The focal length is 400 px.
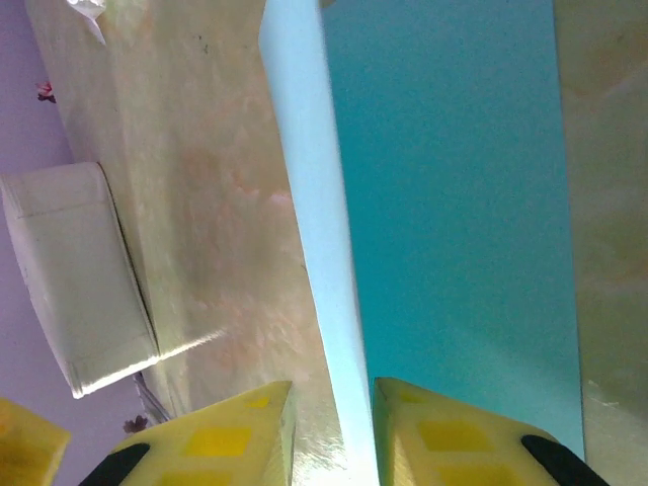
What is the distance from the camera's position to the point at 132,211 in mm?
378

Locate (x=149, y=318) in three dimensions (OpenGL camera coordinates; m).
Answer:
(-0.206, -0.087, -0.455)

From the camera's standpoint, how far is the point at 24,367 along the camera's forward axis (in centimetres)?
60.4

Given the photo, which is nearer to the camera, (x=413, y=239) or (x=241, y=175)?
(x=413, y=239)

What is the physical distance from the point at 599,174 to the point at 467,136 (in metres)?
0.030

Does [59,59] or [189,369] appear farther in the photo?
[59,59]

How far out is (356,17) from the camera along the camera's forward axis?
0.111m

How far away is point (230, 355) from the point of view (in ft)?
0.889

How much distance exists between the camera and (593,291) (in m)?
0.083

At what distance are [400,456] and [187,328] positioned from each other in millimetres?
309

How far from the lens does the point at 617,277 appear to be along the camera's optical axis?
79 millimetres

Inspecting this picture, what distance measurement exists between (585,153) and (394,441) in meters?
0.066

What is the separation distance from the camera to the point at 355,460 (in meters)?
0.179

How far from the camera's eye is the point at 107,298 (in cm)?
42.7

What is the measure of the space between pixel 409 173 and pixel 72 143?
592mm

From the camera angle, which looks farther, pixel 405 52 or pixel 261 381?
pixel 261 381

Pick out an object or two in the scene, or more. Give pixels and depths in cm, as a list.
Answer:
- paper (324, 253): 15.4 cm

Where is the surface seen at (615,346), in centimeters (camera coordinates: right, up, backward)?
(6.1, -2.2, -8.2)
